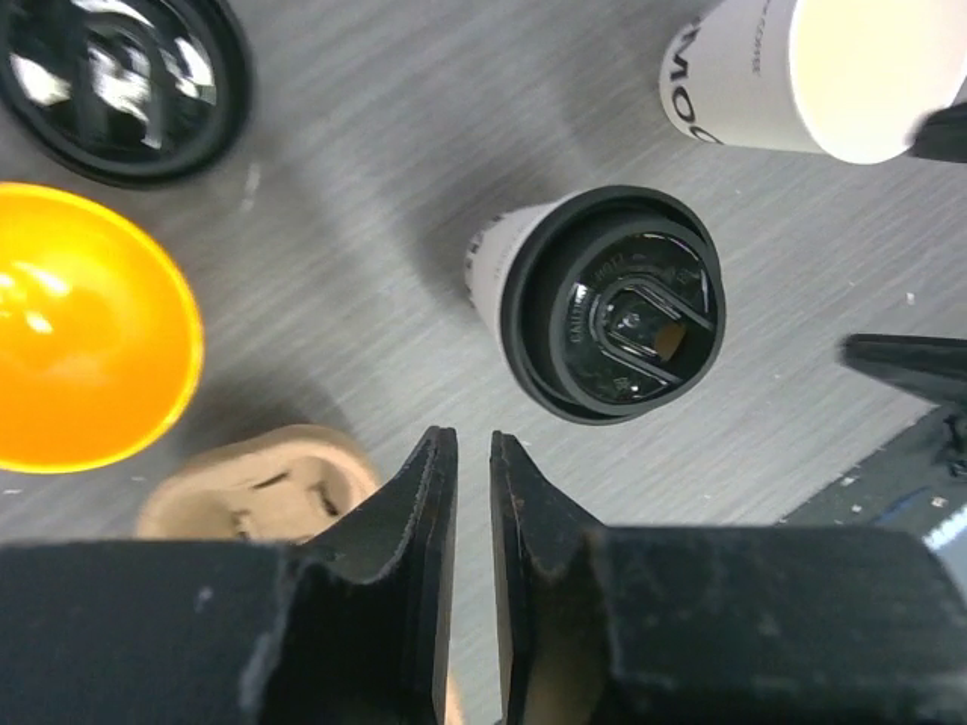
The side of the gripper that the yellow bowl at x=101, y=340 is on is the left.
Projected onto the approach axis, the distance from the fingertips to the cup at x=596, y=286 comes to 66 millimetres.
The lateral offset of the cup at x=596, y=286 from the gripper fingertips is 41 millimetres right.
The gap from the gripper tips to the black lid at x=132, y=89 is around 192 millimetres.
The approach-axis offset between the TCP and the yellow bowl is 95 millimetres.
